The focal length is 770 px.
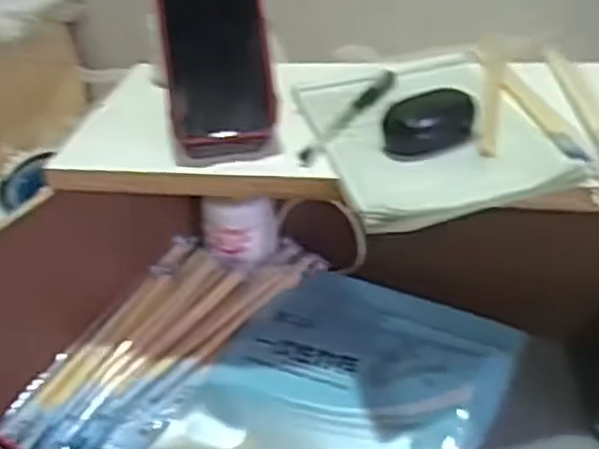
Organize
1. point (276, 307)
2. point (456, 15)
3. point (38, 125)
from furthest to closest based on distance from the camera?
point (38, 125) > point (456, 15) > point (276, 307)

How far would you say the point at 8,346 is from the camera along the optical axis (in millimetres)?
575

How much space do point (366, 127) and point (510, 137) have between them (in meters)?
0.10

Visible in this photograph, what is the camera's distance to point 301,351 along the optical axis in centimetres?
62.1

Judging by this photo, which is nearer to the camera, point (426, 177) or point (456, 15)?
point (426, 177)

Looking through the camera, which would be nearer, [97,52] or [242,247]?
[242,247]

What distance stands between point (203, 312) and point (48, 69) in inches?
28.77

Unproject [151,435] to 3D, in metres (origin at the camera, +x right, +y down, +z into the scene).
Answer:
(-0.112, 0.159, 0.577)

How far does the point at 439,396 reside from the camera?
0.57m

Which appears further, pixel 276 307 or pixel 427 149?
pixel 276 307

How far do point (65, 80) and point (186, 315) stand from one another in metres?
0.74

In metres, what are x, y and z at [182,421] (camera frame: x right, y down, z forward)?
(-0.089, 0.150, 0.585)

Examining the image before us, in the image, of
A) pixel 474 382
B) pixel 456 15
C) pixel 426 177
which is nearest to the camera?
pixel 426 177

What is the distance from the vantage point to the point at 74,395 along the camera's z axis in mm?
609

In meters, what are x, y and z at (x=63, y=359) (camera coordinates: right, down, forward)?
(-0.192, 0.110, 0.621)

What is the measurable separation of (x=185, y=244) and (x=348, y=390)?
230 millimetres

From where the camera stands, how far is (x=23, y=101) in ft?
3.99

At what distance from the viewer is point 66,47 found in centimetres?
127.5

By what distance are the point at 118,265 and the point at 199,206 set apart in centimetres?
10.4

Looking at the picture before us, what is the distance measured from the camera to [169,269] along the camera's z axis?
2.265 ft

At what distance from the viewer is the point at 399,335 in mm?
621

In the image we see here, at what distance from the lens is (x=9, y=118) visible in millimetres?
1217

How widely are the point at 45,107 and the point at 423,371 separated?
0.89 meters
